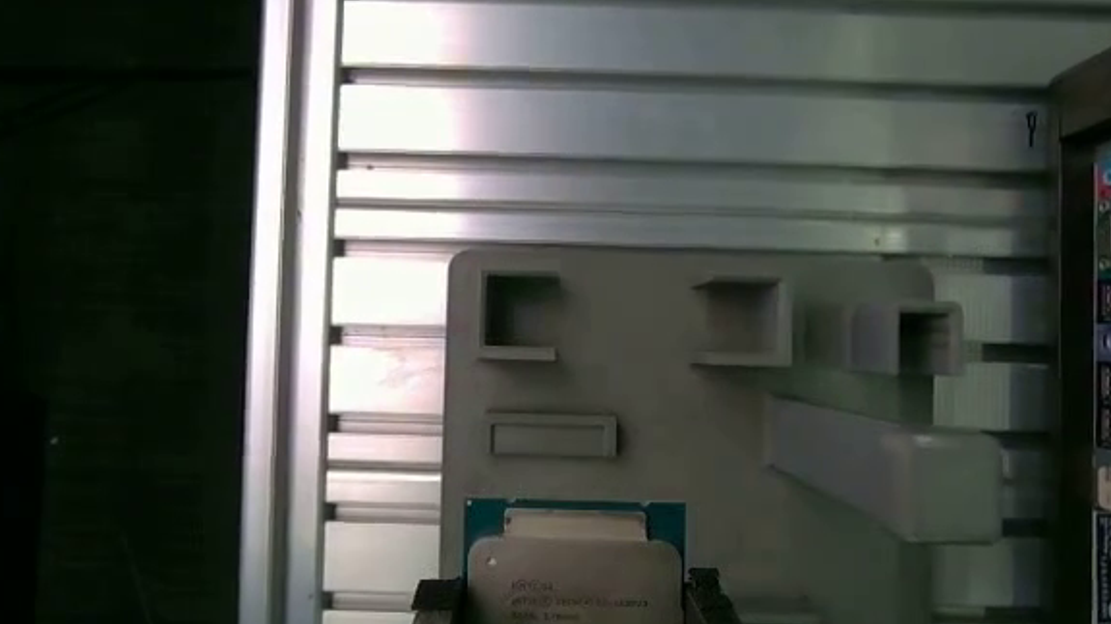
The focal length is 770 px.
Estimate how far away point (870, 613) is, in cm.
33.7
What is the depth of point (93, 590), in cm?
117.9
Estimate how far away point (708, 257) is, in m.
0.34
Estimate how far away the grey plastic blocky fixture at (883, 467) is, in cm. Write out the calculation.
Real size: about 2.8 cm
Edge pixels: (875, 520), (891, 423)
Size in the image = sqrt((891 - 875)^2 + (520 - 423)^2) = 98 px
Distance = focal length * real size / size in the image = 770 * 2.8 / 98 = 22.0 cm
